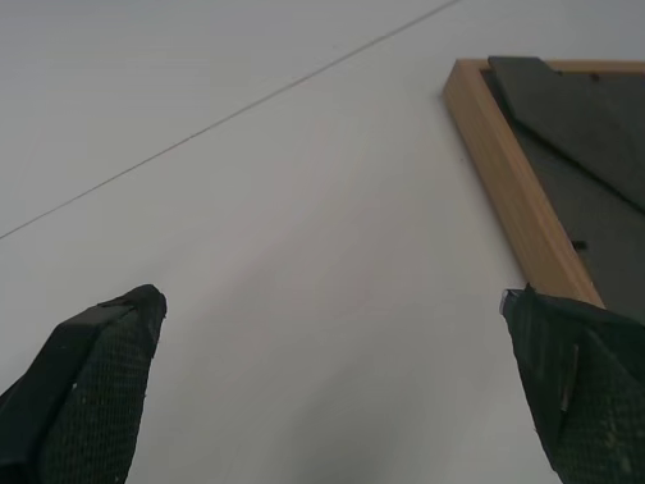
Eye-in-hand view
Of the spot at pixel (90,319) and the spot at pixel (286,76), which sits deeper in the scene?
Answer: The spot at pixel (286,76) is further.
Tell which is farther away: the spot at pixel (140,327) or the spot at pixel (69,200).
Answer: It's the spot at pixel (69,200).
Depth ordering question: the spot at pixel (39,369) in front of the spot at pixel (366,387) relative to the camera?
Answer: Yes
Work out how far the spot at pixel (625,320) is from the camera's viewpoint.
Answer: 3.0 inches, roughly.
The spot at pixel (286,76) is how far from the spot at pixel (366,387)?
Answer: Somewhere around 6.5 inches.
